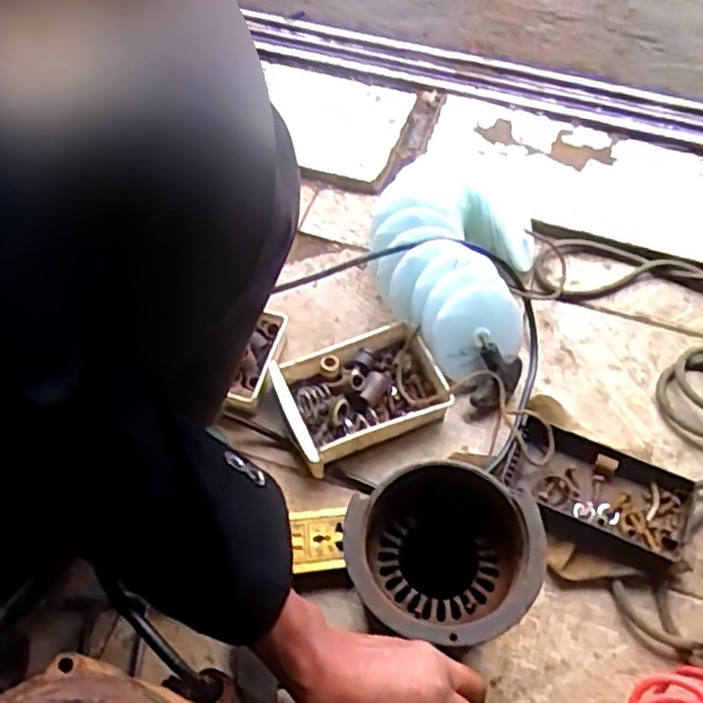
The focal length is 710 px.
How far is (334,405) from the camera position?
0.767 meters

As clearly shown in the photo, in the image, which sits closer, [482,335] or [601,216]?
[482,335]

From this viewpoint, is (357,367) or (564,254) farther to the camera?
(564,254)

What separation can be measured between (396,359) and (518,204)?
0.942 feet

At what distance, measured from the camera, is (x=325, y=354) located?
31.17 inches

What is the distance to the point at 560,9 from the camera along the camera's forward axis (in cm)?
109.4

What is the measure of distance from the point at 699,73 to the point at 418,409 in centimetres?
68.7

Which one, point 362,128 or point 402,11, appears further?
point 402,11

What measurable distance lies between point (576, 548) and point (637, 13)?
0.812 meters

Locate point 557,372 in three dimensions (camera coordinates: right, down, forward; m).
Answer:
(0.237, 0.024, 0.820)

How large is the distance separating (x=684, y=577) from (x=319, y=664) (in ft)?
1.389

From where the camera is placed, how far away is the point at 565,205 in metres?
0.933

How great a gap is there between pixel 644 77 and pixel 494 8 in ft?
0.826

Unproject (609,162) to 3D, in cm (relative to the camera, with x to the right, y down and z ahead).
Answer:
(34.9, -25.5, 96.7)

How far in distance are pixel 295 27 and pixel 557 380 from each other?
0.718 m

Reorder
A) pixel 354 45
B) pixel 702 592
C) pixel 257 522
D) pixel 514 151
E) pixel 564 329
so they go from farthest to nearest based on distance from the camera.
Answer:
pixel 354 45, pixel 514 151, pixel 564 329, pixel 702 592, pixel 257 522

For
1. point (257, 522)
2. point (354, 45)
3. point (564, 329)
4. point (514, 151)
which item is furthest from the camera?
point (354, 45)

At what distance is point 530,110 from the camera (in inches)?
39.73

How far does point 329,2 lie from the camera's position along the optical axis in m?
1.168

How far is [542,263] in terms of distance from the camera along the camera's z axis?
884 millimetres

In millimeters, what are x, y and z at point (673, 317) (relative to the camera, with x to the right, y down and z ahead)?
(384, -40, 851)

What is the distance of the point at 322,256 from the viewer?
0.903 metres

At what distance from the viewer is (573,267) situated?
0.890 metres
